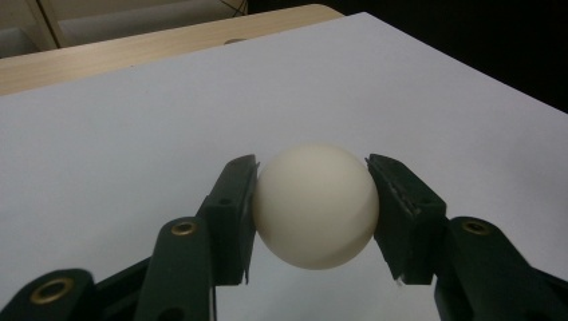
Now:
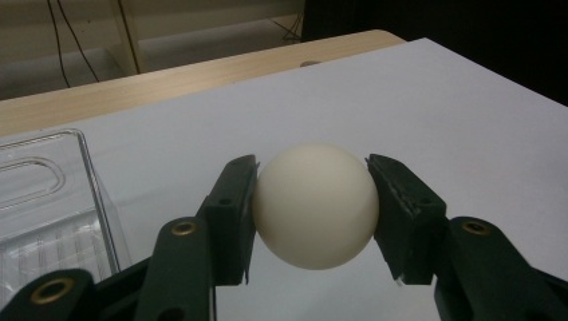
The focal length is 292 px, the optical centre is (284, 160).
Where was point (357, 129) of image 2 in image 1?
[282, 116]
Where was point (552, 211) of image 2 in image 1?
[490, 198]
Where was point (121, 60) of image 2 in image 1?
[37, 41]
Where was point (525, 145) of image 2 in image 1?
[464, 125]
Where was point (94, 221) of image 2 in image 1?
out of view
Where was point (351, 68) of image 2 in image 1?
[281, 46]
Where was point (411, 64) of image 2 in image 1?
[349, 41]
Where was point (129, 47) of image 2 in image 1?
[46, 28]
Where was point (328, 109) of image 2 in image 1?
[250, 93]
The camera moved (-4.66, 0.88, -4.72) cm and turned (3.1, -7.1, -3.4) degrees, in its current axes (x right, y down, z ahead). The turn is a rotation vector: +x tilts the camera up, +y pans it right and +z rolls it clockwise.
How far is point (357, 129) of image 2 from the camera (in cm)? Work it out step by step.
Match in image 1: (282, 116)
Lens distortion: small
Corrected for the turn = (282, 116) rotated by (-3.1, 7.1, 3.4) degrees = (320, 133)
Shift in x = 320 − 357 = -37 px
Pixels from centre = 320 − 284 = 36 px
Depth = (focal length × move right − pixels from centre × move ahead) ÷ shift = (292 × (-4.66) − 36 × (-4.72)) ÷ (-37) = (-1360.72 − (-169.92)) ÷ (-37) = -1190.8 ÷ (-37) = 32.2 cm
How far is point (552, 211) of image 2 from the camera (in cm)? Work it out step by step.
Match in image 1: (490, 198)
Lens distortion: small
Corrected for the turn = (490, 198) rotated by (-3.1, 7.1, 3.4) degrees = (549, 234)
Shift in y = 234 − 211 = 23 px
Pixels from centre = 234 − 160 = 74 px
Depth = (focal length × move down − pixels from centre × move ahead) ÷ shift = (292 × 0.88 − 74 × (-4.72)) ÷ 23 = (256.96 − (-349.28)) ÷ 23 = 606.24 ÷ 23 = 26.4 cm
